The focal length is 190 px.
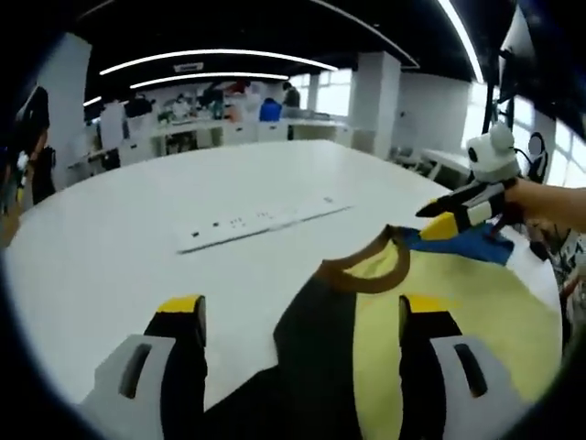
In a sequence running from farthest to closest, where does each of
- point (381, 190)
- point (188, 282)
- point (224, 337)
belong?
point (381, 190) → point (188, 282) → point (224, 337)

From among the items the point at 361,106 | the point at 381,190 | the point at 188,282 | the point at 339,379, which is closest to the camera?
the point at 339,379

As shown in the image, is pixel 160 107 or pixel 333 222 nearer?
pixel 333 222

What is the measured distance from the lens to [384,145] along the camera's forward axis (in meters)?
3.59

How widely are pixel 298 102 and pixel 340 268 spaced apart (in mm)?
3982

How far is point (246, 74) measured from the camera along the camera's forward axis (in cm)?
444.2

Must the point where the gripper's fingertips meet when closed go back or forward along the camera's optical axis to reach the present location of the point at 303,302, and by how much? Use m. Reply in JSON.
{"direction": "forward", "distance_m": 0.039}

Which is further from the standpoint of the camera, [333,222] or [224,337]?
[333,222]

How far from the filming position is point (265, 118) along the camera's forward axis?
2.13 meters

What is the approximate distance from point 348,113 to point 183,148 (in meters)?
3.95

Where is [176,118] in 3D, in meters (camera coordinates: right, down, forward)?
(-3.417, -2.657, 4.018)

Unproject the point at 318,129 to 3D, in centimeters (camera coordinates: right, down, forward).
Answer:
(26.4, -135.6, 284.6)

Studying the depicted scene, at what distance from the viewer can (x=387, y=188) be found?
1.475 feet

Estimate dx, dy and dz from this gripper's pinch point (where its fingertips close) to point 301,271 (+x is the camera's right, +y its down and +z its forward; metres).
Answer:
(0.003, 0.009, 0.080)

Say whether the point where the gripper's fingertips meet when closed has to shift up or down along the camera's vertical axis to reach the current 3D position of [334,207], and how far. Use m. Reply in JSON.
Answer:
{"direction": "up", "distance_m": 0.065}

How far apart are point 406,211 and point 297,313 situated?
305mm

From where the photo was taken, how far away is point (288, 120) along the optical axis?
243.6cm

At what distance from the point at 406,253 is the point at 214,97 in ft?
19.71

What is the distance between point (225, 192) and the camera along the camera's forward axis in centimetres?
35.5

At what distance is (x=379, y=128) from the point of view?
336.0 centimetres

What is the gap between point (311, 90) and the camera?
4.86 metres

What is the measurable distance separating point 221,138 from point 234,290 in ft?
7.04

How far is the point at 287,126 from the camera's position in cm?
219.6

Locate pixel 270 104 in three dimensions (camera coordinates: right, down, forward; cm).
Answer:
(-37.2, -134.2, 206.4)

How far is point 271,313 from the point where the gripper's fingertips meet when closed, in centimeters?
5.4

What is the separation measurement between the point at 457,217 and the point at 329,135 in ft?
9.29

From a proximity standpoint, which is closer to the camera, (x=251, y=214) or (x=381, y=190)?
(x=251, y=214)
